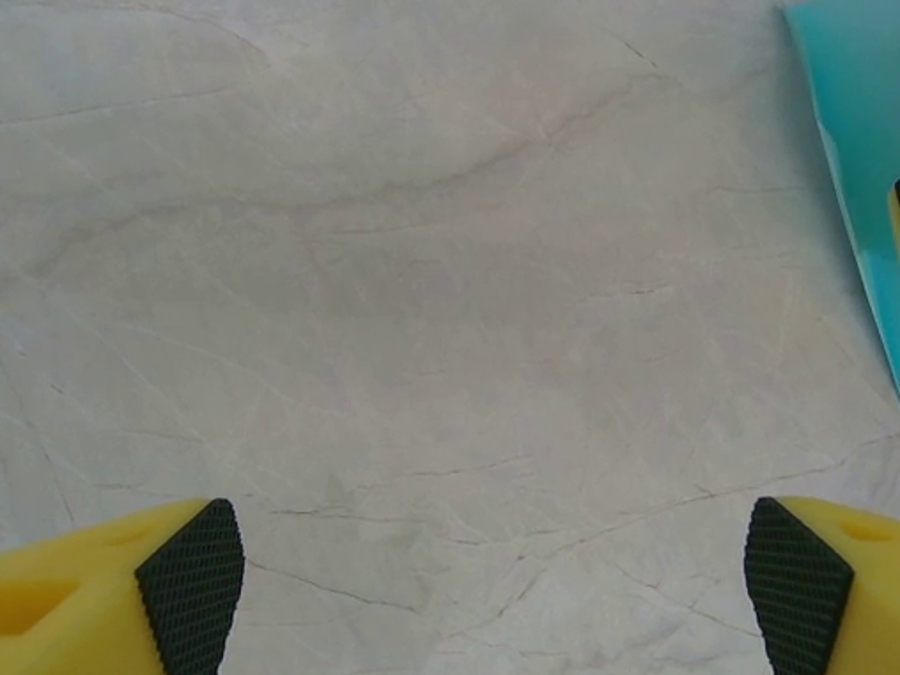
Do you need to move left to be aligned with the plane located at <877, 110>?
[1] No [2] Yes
[1]

